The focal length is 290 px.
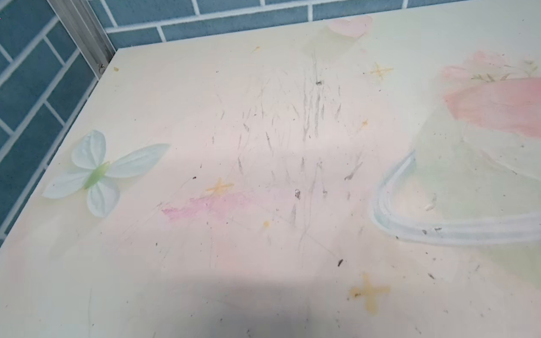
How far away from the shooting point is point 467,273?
0.168 meters

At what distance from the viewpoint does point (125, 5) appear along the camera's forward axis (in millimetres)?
436

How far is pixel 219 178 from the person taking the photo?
0.819 ft

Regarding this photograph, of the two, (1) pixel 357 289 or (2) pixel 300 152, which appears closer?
(1) pixel 357 289

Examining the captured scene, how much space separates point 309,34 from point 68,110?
332mm

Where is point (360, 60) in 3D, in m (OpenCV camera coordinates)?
(0.097, -0.106, 0.327)

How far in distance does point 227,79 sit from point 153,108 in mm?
88

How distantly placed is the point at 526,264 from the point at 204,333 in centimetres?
20.1

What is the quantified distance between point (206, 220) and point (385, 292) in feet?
0.450

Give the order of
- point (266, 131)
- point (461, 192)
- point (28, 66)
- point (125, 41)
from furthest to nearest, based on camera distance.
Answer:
1. point (125, 41)
2. point (28, 66)
3. point (266, 131)
4. point (461, 192)

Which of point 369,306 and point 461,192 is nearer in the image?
point 369,306

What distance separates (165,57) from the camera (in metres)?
0.400

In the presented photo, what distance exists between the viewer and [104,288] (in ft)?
0.655

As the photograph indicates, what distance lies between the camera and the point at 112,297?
19.4 centimetres

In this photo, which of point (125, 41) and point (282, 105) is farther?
point (125, 41)

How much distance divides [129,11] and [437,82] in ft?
1.359

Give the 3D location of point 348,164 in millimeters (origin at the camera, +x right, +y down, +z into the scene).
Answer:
(64, -1, 237)

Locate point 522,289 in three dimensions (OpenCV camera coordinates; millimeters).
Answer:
(147, 66, 158)

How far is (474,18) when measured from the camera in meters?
0.344

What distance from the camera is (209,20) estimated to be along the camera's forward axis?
0.444 metres

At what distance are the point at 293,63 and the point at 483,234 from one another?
0.813ft

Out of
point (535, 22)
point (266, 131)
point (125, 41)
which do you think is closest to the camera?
point (266, 131)

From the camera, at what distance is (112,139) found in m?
0.309
